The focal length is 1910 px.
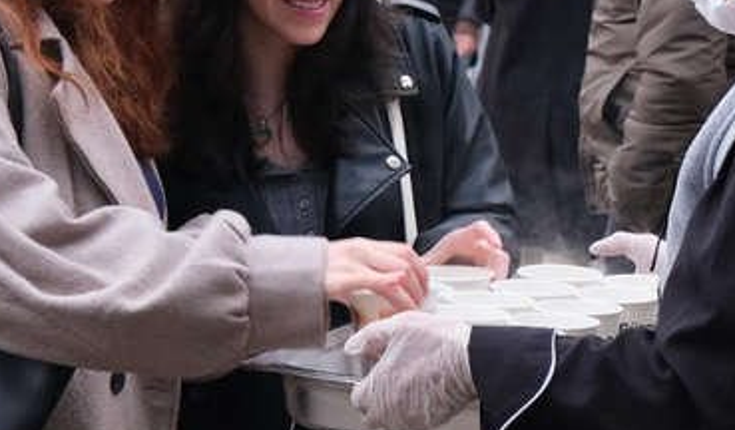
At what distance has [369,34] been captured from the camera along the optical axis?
3133mm

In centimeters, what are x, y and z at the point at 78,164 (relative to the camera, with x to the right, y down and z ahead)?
(-38, -7, 252)

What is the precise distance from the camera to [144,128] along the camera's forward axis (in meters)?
2.77

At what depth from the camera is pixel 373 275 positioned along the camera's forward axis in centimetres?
247

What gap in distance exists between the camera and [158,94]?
9.49 ft

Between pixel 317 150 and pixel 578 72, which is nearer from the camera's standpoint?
pixel 317 150

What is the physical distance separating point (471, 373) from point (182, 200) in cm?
88

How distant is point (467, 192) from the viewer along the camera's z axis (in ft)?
10.7

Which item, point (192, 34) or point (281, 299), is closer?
point (281, 299)

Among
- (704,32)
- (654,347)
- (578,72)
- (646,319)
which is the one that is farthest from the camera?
(578,72)

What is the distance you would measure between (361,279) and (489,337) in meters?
0.22

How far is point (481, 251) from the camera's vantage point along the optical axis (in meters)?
3.01

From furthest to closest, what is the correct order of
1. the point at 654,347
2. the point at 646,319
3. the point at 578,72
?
the point at 578,72 → the point at 646,319 → the point at 654,347

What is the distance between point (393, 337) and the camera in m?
2.37

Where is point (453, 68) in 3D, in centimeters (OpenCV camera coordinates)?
(15, -25, 331)

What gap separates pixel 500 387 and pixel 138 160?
2.53 feet

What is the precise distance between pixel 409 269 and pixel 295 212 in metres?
0.58

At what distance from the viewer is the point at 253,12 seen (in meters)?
3.10

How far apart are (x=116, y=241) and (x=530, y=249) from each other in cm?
585

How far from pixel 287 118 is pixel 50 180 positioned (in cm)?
84

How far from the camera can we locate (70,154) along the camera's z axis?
2.52 metres

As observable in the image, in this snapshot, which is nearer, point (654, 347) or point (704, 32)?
point (654, 347)

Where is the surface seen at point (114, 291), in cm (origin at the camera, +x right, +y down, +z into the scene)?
(-30, 9, 229)
